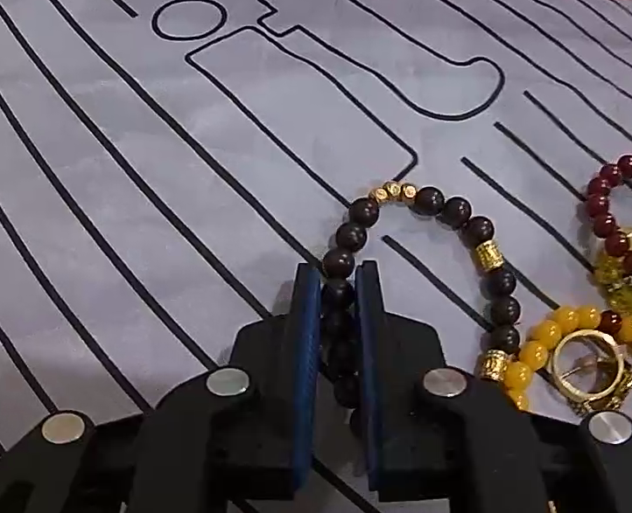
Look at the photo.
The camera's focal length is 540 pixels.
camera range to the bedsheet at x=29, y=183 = 13.8 cm
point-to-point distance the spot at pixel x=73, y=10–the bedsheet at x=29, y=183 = 7.3 cm
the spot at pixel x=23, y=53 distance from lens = 15.5 cm
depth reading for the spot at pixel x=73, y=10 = 16.5 cm
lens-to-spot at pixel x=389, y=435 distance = 7.3 cm
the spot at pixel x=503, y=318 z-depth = 13.2 cm
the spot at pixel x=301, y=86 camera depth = 16.0 cm
